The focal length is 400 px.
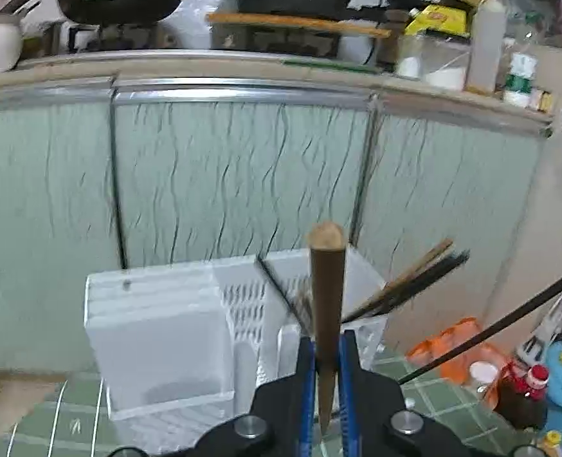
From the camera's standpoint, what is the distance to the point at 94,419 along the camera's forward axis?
361 millimetres

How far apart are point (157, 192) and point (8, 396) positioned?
712 millimetres

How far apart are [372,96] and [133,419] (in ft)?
2.00

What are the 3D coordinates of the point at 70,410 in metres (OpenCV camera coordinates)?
(-0.242, 0.196, 0.364)

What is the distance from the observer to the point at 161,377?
28.4 centimetres

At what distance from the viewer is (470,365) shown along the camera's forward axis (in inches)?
31.03

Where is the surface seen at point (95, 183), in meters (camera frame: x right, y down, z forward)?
(-0.330, -0.082, 0.645)

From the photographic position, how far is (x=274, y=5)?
2.537ft

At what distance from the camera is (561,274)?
0.71 metres

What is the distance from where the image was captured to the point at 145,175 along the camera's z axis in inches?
25.94

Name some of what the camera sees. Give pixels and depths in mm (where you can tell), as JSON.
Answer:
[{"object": "red-capped bottle", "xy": [535, 391], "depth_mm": 618}, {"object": "white slotted utensil rack", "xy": [168, 334], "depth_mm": 271}, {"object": "green tiled tabletop", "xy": [64, 444], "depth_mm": 323}, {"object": "brown wooden chopstick", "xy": [325, 287]}, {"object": "black chopstick", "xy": [508, 318]}]

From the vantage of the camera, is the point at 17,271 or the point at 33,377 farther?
the point at 33,377

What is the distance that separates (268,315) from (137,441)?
6.64 inches

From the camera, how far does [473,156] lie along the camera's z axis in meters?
0.73

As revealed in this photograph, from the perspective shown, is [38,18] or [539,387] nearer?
[539,387]

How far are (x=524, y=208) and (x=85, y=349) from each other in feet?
3.56

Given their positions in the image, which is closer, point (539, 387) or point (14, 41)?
point (14, 41)

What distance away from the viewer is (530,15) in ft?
2.20
